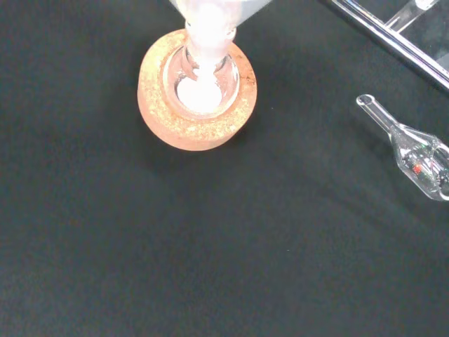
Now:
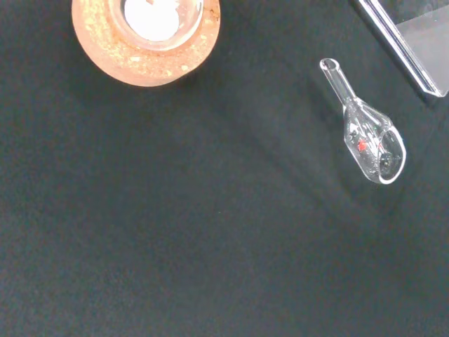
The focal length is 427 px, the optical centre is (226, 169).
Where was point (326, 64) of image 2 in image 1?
[363, 101]
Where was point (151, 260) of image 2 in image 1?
[233, 302]
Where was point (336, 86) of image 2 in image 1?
[376, 117]
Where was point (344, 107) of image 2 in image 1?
[390, 134]
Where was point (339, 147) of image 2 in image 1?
[395, 173]
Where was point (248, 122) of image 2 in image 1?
[299, 164]
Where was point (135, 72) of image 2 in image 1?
[193, 139]
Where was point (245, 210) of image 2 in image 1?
[313, 246]
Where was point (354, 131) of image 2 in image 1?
[406, 155]
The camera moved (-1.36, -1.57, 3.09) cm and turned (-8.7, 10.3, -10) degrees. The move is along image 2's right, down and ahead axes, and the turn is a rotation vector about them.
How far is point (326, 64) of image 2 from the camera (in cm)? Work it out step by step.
In image 1: (363, 101)
Lens distortion: small
With the camera's turn undone = (363, 101) rotated by (8.7, -10.3, 10) degrees = (300, 55)
Shift in x = 300 - 326 = -26 px
Pixels from centre = 300 - 226 = 74 px
Depth = (focal length · move right - pixels from centre · move ahead) / shift = (427 · (-1.36) - 74 · 3.09) / (-26) = (-580.72 - 228.66) / (-26) = -809.38 / (-26) = 31.1 cm
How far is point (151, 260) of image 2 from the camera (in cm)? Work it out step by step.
In image 1: (233, 302)
Lens distortion: small
With the camera's turn undone = (233, 302) rotated by (8.7, -10.3, 10) degrees = (140, 228)
Shift in y = 228 - 260 = -32 px
Pixels from centre = 228 - 169 = 59 px
Depth = (focal length · move down - pixels from centre · move ahead) / shift = (427 · (-1.57) - 59 · 3.09) / (-32) = (-670.39 - 182.31) / (-32) = -852.7 / (-32) = 26.6 cm
